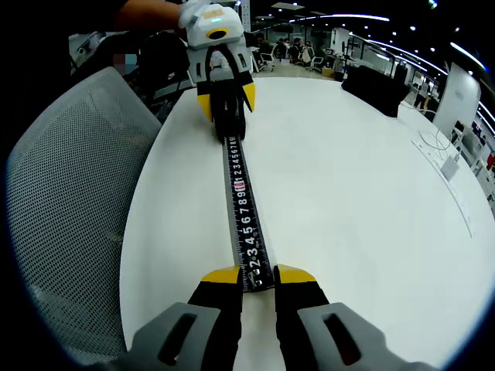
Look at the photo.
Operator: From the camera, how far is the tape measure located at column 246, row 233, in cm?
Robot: I'd estimate 14 centimeters.
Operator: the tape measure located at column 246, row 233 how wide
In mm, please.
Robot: Just about 25 millimeters.
